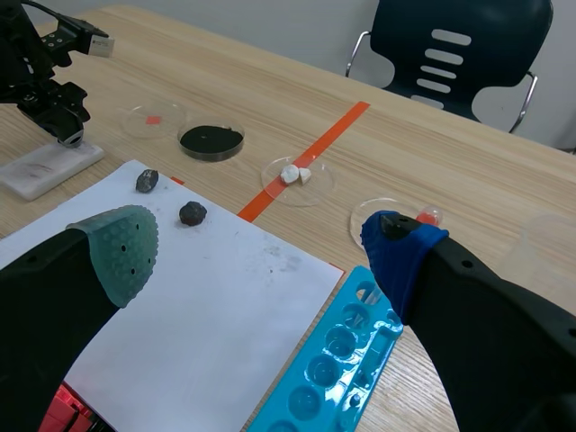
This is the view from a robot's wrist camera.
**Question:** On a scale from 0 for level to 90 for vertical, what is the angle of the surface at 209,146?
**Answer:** Roughly 2 deg.

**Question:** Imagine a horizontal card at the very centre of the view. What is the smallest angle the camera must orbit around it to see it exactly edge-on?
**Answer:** Roughly 47 deg.

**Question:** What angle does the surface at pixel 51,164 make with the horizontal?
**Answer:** Roughly 0 deg.

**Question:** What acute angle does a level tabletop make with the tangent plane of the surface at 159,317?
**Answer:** Roughly 0 deg.

